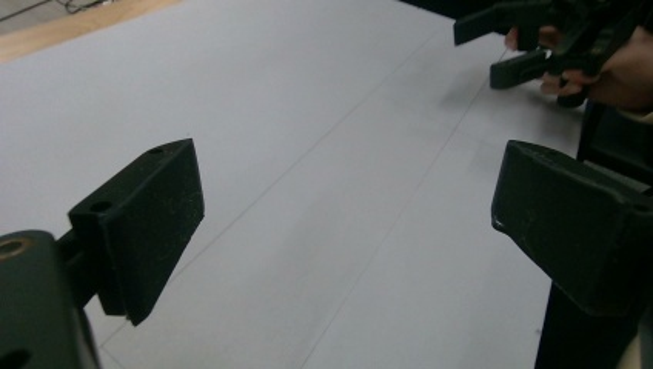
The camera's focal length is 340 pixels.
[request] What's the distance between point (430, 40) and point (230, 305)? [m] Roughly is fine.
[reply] About 0.41 m, straight-line.
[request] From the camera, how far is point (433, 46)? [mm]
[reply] 435 mm.
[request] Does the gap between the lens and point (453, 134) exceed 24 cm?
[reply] yes
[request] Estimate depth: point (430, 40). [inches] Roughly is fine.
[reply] I'd say 18 in.
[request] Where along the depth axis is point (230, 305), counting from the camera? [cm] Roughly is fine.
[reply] 19 cm.
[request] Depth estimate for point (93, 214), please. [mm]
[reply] 61 mm or so.
